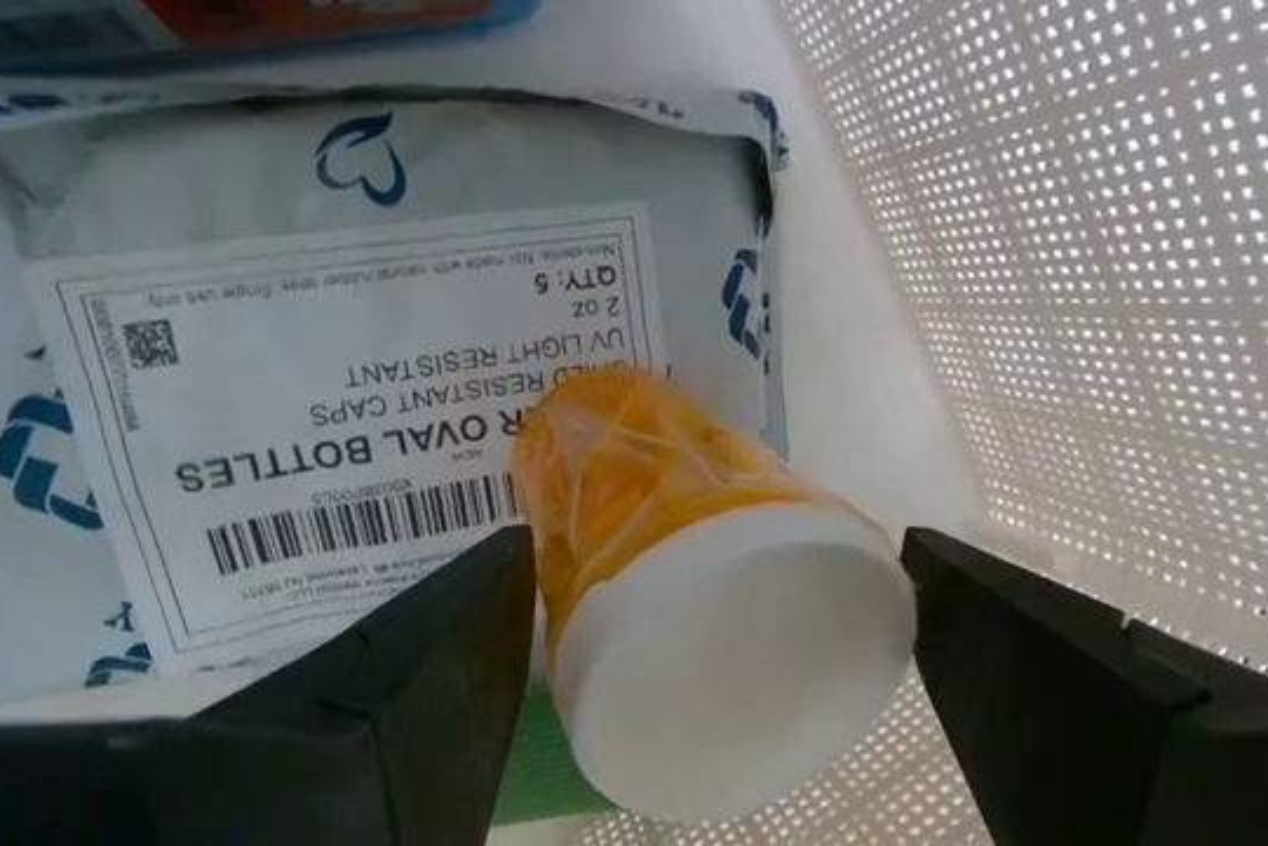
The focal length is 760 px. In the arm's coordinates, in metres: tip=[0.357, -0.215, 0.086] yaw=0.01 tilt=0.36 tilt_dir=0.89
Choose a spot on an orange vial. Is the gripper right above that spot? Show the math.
Orange vial: pixel (679, 553)
Going straight down, the gripper lands at: (731, 552)
Gap right in the picture ≈ -0.014 m
Gap up in the picture ≈ 0.006 m
Picture right, in the arm's axes = (cos(yaw), sin(yaw)) = (cos(0.01), sin(0.01)) = (1.000, 0.010)
Picture up, in the arm's axes = (-sin(yaw), cos(yaw)) = (-0.010, 1.000)
Move = gap right × picture right + gap up × picture up = -0.014 × (1.000, 0.010) + 0.006 × (-0.010, 1.000) = (-0.014, 0.006) m
Target = tip + move = (0.357, -0.215) + (-0.014, 0.006) = (0.343, -0.209) m
Distance to move = √((-0.014)² + 0.006²) = 0.015 m
Lined up (within 0.02 m)? 0.015 < 0.02, so yes
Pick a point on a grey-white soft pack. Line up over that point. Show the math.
Grey-white soft pack: pixel (294, 374)
Going straight down, the gripper lands at: (731, 552)
Gap right in the picture ≈ -0.066 m
Gap up in the picture ≈ 0.025 m
Picture right, in the arm's axes = (cos(yaw), sin(yaw)) = (cos(0.01), sin(0.01)) = (1.000, 0.010)
Picture up, in the arm's axes = (-sin(yaw), cos(yaw)) = (-0.010, 1.000)
Move = gap right × picture right + gap up × picture up = -0.066 × (1.000, 0.010) + 0.025 × (-0.010, 1.000) = (-0.066, 0.024) m
Target = tip + move = (0.357, -0.215) + (-0.066, 0.024) = (0.291, -0.191) m
Distance to move = √((-0.066)² + 0.024²) = 0.070 m
Lined up before the move (within 0.02 m)? 0.070 ≥ 0.02, so no
